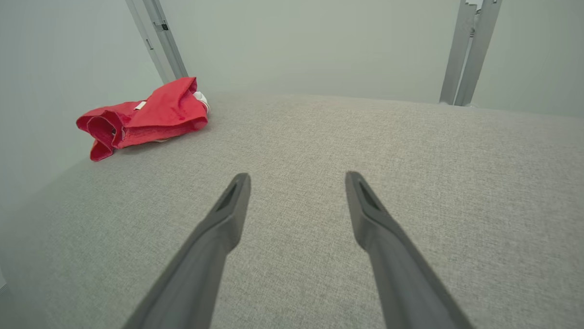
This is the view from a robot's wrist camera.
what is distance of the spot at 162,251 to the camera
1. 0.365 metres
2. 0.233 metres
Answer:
2
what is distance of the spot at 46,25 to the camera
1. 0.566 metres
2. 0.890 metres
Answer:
1
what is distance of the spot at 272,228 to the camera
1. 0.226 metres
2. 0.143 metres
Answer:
1
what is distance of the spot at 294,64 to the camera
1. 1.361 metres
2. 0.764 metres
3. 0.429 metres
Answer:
2
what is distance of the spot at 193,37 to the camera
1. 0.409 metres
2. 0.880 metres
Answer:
2
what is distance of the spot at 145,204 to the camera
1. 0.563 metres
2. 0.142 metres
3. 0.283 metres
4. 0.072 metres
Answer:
3
